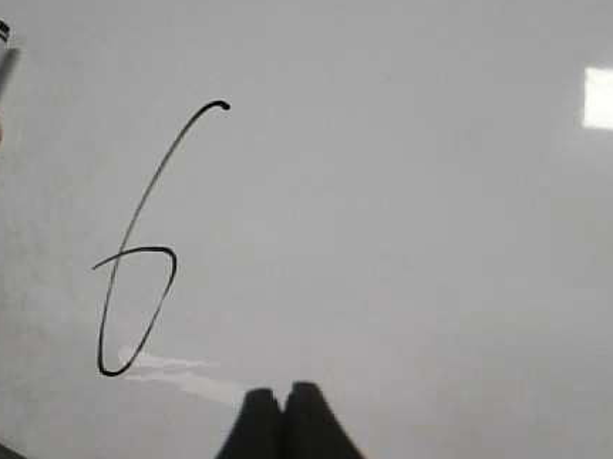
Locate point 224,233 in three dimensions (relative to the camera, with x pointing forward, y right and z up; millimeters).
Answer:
(312, -37, -2)

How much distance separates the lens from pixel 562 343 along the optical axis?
0.236 meters

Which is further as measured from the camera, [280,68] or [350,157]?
[280,68]

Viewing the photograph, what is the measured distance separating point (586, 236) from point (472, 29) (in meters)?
0.101

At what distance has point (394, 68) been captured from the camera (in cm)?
30.1

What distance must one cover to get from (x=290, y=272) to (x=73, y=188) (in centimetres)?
14.4

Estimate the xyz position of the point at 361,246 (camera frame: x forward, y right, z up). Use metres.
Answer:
(0.279, 0.022, -0.007)

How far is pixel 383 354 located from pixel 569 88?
0.394 ft

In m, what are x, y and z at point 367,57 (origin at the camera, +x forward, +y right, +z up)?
(0.309, 0.027, 0.075)

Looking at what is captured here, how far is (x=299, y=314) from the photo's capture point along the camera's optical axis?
282mm

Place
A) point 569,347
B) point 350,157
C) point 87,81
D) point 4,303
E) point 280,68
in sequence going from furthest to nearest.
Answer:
point 87,81
point 4,303
point 280,68
point 350,157
point 569,347

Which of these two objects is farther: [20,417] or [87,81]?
[87,81]

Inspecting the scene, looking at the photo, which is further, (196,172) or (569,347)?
(196,172)

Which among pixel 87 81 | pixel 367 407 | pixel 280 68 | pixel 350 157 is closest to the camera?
pixel 367 407

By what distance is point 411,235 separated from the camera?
271 mm

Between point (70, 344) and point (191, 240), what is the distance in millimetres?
79

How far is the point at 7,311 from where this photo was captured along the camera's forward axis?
1.169ft

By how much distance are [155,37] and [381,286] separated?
196 millimetres

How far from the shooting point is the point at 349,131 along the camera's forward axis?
30.0cm

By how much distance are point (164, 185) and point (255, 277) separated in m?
0.075

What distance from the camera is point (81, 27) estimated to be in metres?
0.405

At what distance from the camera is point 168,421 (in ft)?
0.961

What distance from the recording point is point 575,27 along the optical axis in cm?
27.2
